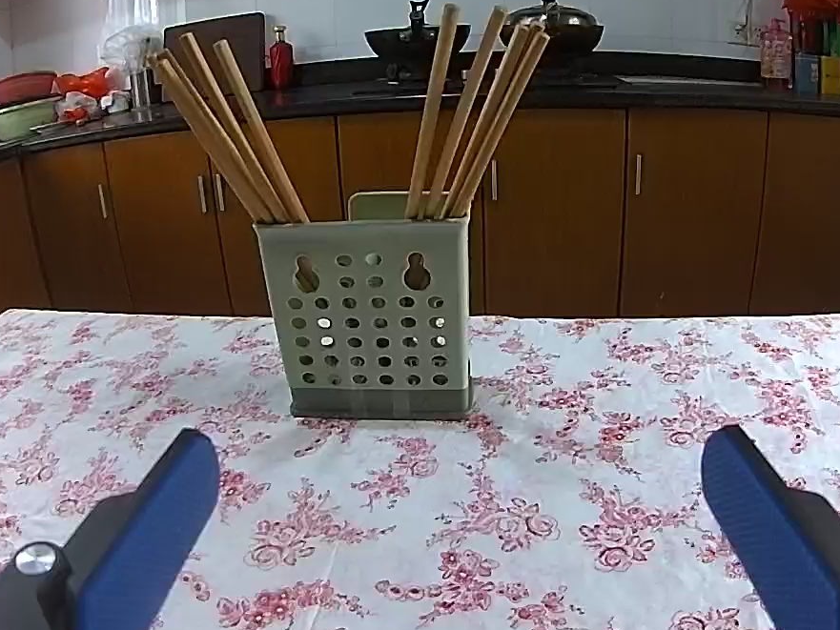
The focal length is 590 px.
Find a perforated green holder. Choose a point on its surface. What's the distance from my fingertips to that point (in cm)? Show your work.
Where the fingertips would meet: at (467, 434), depth ≈ 12.9 cm
Perforated green holder: at (366, 294), depth ≈ 35.5 cm
Ahead = object depth - fingertip depth = 35.5 - 12.9 = 22.6 cm
Right of the fingertips ≈ -5.9 cm
Down from the fingertips ≈ -2.4 cm
Distance = √(ahead² + right² + down²) = √(22.6² + (-5.9)² + (-2.4)²) = 23.5 cm
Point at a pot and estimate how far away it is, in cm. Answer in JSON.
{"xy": [572, 27], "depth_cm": 151.3}
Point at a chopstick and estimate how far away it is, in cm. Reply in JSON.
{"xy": [419, 160], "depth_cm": 30.9}
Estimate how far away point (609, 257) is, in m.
1.560
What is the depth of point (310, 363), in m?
0.380
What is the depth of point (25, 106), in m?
1.698
